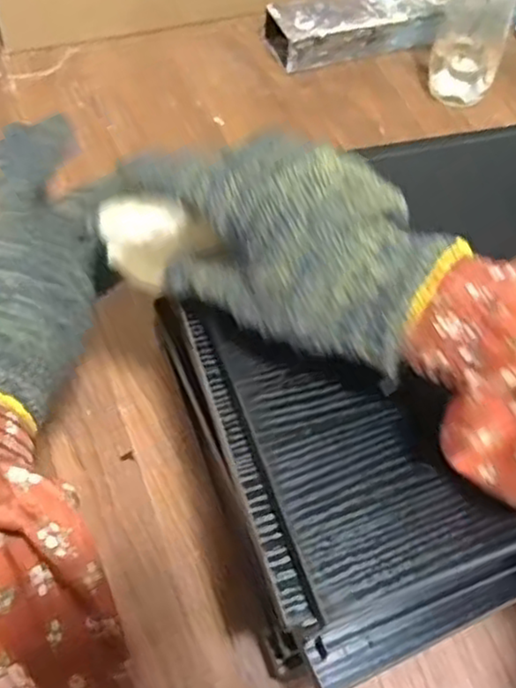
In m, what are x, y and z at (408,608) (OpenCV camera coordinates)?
(0.070, 0.122, 0.321)

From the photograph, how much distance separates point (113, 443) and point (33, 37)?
0.413m

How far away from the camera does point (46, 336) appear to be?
314mm

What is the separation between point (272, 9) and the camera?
2.195 feet

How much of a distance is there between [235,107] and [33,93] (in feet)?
0.579

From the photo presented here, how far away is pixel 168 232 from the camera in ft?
1.039

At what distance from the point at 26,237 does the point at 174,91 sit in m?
0.391

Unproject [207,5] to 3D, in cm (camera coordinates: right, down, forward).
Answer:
(-4.9, -33.4, 69.9)

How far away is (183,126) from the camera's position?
627 millimetres

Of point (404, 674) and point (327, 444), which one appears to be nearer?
point (327, 444)

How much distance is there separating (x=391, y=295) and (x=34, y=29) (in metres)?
0.528

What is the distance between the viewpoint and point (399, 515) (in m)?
0.291

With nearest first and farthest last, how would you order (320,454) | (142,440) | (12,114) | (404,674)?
(320,454) < (404,674) < (142,440) < (12,114)

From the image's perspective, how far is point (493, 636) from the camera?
0.394 meters

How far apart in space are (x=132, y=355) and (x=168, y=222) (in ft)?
0.617

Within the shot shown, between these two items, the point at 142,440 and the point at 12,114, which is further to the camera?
the point at 12,114

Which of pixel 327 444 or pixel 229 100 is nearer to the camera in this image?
pixel 327 444

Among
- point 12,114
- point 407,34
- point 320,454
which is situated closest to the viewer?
point 320,454

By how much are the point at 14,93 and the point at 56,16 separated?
0.286 feet

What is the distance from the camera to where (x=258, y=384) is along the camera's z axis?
0.323 m

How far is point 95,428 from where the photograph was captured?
0.454 metres

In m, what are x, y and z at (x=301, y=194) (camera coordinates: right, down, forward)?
(0.017, -0.059, 0.277)

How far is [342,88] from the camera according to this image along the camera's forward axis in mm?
671
